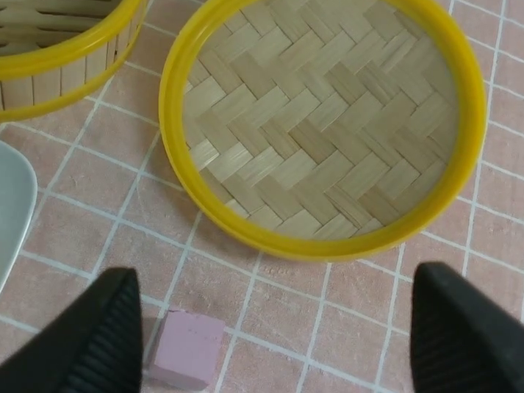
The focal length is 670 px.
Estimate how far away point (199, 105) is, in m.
0.48
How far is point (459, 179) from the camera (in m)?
0.45
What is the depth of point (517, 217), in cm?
51.6
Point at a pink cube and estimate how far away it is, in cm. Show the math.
Pixel: (182, 366)
Edge pixels: (157, 342), (217, 358)
Apparent size = √((217 − 157)² + (358 − 342)²) = 62 px
Real size ≈ 3.5 cm
Depth = focal length × real size / apparent size = 670 × 3.5 / 62 = 37.8 cm
